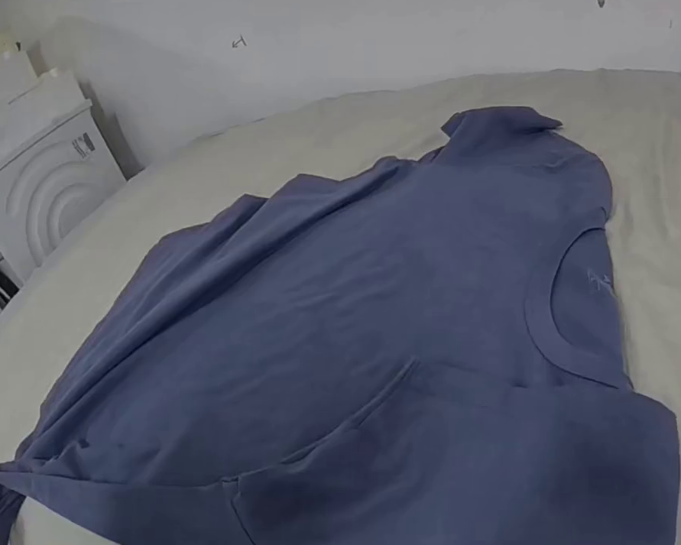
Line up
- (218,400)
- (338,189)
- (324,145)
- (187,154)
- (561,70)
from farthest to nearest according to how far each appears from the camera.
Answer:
(187,154) > (561,70) > (324,145) > (338,189) > (218,400)

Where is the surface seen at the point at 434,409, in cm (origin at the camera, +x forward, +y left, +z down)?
(23.2, -5.2, 7.7)

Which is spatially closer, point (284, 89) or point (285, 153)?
point (285, 153)

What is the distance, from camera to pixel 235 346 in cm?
35.3

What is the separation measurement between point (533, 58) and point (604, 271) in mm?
940

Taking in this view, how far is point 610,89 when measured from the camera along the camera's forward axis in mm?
654

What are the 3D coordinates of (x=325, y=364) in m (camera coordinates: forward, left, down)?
(0.298, 0.011, 0.063)

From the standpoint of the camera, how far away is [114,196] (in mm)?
1265

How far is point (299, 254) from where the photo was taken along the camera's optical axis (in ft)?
1.42

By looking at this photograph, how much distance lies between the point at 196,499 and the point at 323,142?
646 mm

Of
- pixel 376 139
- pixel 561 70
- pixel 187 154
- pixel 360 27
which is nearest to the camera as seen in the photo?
pixel 376 139

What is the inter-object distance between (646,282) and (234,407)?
1.010ft

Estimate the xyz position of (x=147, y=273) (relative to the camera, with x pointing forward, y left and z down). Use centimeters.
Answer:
(58.1, 26.8, -1.2)

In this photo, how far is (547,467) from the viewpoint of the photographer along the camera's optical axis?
17.5 cm

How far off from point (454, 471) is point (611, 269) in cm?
19.0

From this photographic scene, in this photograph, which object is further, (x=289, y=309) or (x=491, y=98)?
(x=491, y=98)

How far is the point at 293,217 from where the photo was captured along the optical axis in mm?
478

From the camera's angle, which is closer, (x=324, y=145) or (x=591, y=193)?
(x=591, y=193)

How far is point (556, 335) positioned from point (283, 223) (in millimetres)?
315

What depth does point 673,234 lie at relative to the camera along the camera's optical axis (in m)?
0.28

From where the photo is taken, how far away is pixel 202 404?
12.25 inches

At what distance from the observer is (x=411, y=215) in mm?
422
